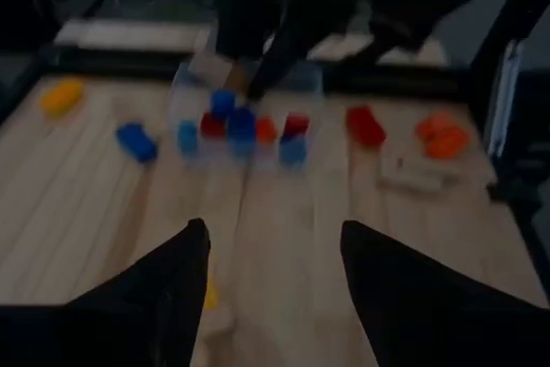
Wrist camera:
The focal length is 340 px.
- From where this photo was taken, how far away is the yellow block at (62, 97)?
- 21.0 inches
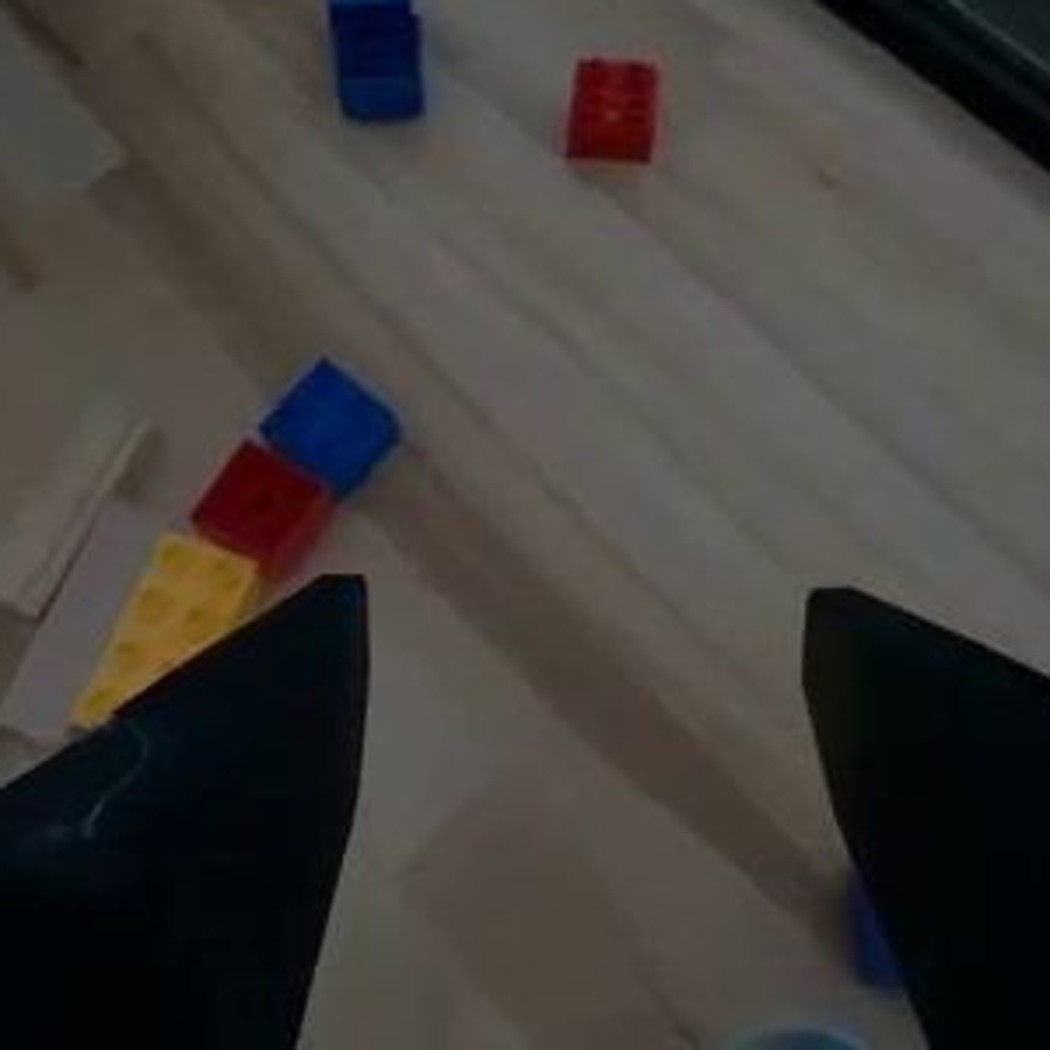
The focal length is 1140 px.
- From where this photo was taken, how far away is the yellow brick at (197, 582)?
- 13.7 inches
